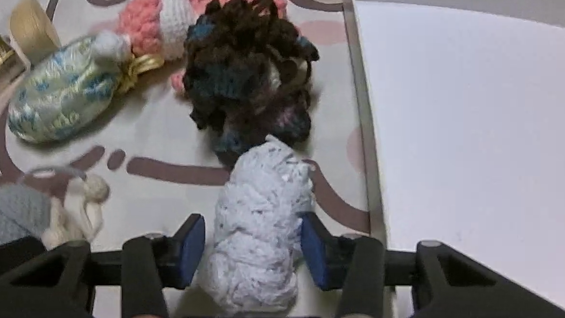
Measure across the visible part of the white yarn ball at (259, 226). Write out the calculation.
Actual size ≈ 3.3 cm
Edges: (215, 218), (299, 234)
Apparent size = √((299 − 215)² + (234 − 218)²) = 86 px
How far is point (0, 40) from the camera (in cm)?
24.9
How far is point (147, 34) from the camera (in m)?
0.213
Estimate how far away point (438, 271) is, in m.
0.072
